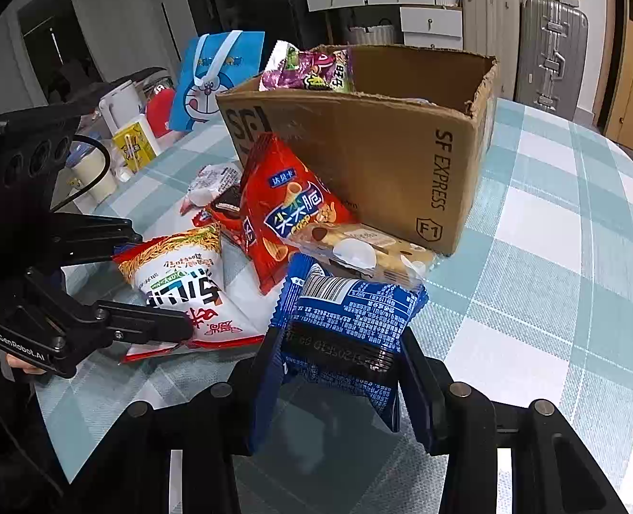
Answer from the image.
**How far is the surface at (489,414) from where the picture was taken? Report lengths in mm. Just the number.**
59

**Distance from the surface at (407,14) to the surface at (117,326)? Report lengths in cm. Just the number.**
200.6

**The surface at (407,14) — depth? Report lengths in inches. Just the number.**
50.0

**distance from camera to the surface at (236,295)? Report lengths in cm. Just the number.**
22.3

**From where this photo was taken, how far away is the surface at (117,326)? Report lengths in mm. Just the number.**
134

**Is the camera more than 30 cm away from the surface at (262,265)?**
Nope

